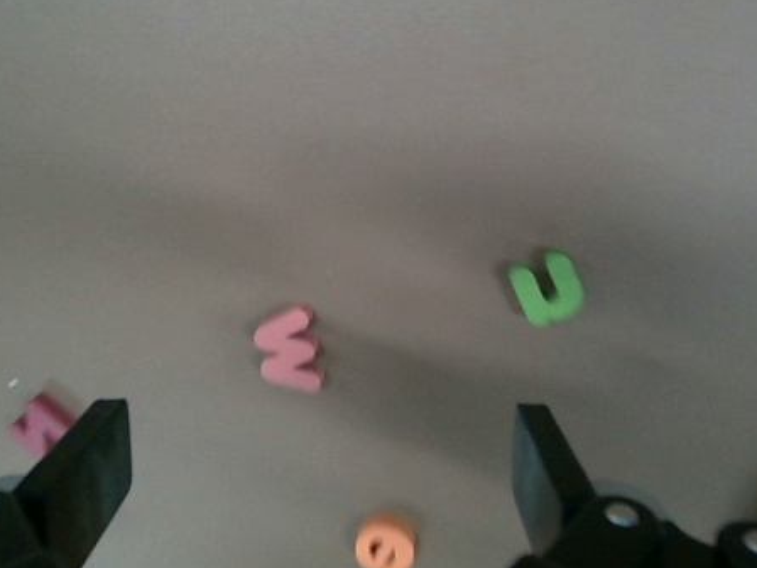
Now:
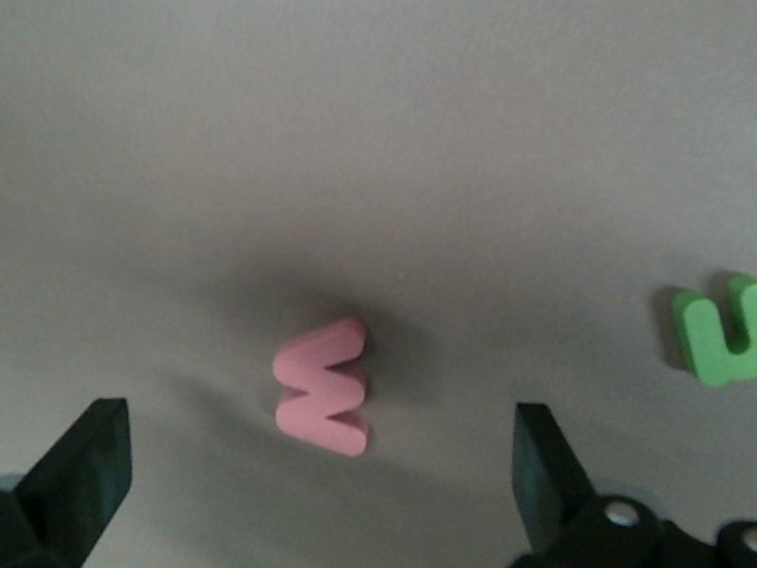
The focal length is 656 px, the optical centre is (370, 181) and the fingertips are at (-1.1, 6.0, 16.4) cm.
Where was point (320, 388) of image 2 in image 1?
[286, 350]
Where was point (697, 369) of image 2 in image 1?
[526, 314]
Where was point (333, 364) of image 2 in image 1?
[292, 333]
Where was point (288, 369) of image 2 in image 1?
[263, 339]
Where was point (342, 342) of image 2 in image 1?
[295, 319]
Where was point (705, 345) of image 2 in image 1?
[529, 299]
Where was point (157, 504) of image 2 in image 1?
[196, 435]
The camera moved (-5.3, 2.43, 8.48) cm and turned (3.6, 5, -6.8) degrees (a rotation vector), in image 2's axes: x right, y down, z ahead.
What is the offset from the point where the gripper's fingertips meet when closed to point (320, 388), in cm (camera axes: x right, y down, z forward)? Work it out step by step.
In image 1: (286, 350)
Lens distortion: small
Without the rotation = (286, 350) rotated by (-3.6, -5, 6.8) degrees = (202, 383)
Parallax in x = 202 - 320 = -118 px
Pixels from centre = 202 - 370 = -168 px
Depth = (focal length * move right - pixels from centre * move ahead) / parallax = (656 * (-5.3) - (-168) * 8.48) / (-118) = (-3476.8 - (-1424.64)) / (-118) = -2052.16 / (-118) = 17.4 cm
Right of the camera = (x - centre x) * depth / focal length = (320 - 370) * 17.4 / 656 = -1.3 cm
Down from the camera = (y - centre y) * depth / focal length = (388 - 181) * 17.4 / 656 = 5.5 cm
From the fingertips = (right, down, depth) - fingertips = (-1.3, 5.5, 17.4) - (-1.1, 6.0, 16.4) = (-0.2, -0.5, 1.0) cm
Between the fingers? maybe
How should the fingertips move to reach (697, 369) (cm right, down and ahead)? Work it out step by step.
In image 1: (526, 314)
Lens distortion: small
Without the rotation = (526, 314) rotated by (-3.6, -5, 6.8) degrees = (449, 369)
Parallax in x = 449 - 697 = -248 px
Pixels from centre = 449 - 370 = 79 px
Depth = (focal length * move right - pixels from centre * move ahead) / parallax = (656 * (-5.3) - 79 * 8.48) / (-248) = (-3476.8 - 669.92) / (-248) = -4146.72 / (-248) = 16.7 cm
Right of the camera = (x - centre x) * depth / focal length = (697 - 370) * 16.7 / 656 = 8.3 cm
Down from the camera = (y - centre y) * depth / focal length = (369 - 181) * 16.7 / 656 = 4.8 cm
From the fingertips = (right, down, depth) - fingertips = (8.3, 4.8, 16.7) - (-1.1, 6.0, 16.4) = (9.4, -1.2, 0.3) cm
Between the fingers? no
